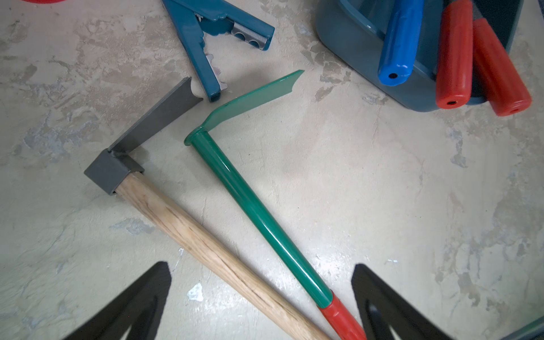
With respect to the fingers, the grey blade @ x=176, y=103 is located on the left.
In the gripper's frame, the grey blade @ x=176, y=103 sits relative to its pointing line, up or down, at 5 centimeters up.
